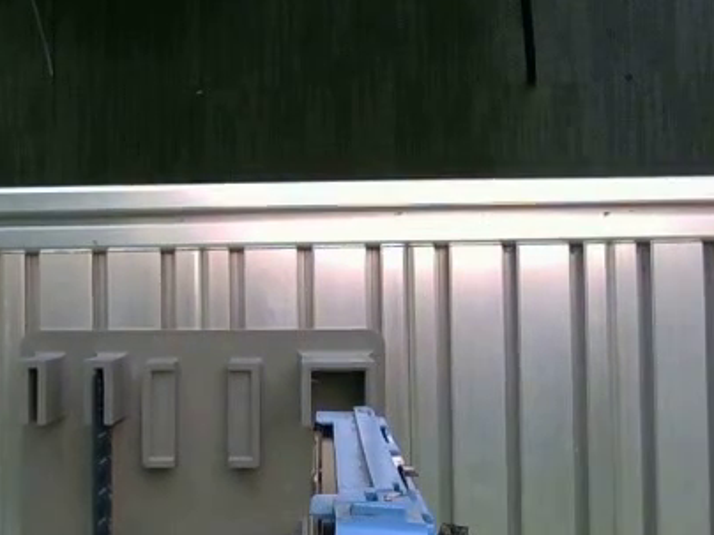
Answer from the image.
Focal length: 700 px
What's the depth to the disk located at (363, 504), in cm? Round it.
About 14 cm.
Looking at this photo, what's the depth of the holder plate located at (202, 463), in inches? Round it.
About 15 in.
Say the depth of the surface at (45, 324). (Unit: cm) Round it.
About 39 cm.
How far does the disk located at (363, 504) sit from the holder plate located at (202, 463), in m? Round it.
About 0.26 m.
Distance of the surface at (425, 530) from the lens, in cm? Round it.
About 13 cm.
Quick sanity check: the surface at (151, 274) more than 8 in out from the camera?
Yes.
